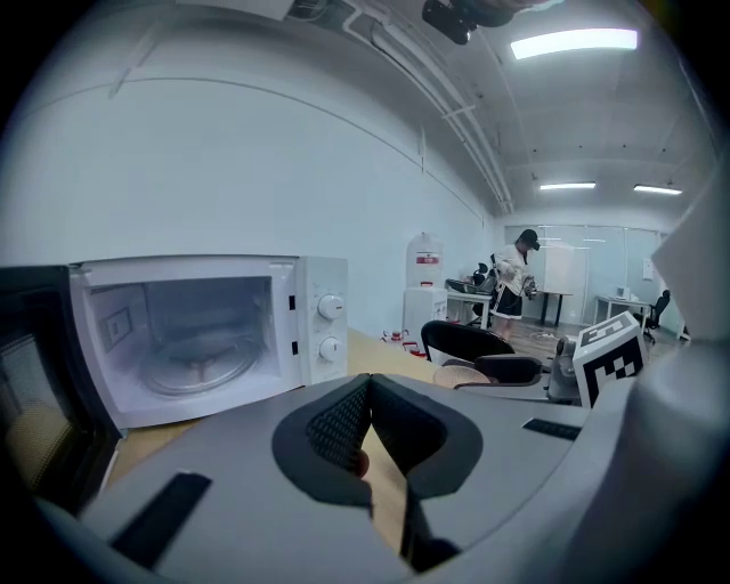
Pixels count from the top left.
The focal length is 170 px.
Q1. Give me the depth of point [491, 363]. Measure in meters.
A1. ~0.20m.

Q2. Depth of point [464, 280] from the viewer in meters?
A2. ~2.51m.

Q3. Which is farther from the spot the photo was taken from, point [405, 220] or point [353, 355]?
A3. Point [405, 220].

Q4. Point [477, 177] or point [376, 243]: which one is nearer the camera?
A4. Point [376, 243].

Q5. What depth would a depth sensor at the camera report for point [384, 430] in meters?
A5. ~0.08m.

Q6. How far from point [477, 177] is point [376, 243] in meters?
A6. ~3.63m.

